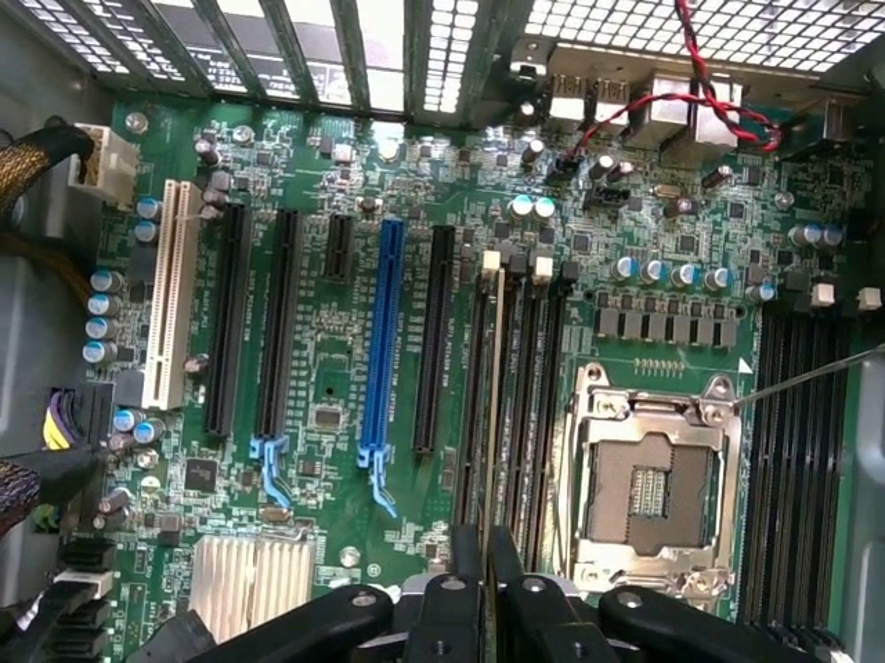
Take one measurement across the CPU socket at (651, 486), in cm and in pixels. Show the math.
Physical size ≈ 7.6 cm
Endpoints: (562, 480), (735, 492)
Size in the image = sqrt((735 - 562)^2 + (492 - 480)^2) = 173 px
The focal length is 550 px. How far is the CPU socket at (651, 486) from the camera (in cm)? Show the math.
Depth = focal length * physical size / size in the image = 550 * 7.6 / 173 = 24.2 cm
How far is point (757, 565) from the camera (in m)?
0.228
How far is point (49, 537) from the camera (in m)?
0.204
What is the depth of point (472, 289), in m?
0.226
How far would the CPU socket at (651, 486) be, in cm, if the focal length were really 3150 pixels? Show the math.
Depth = focal length * physical size / size in the image = 3150 * 7.6 / 173 = 138.4 cm
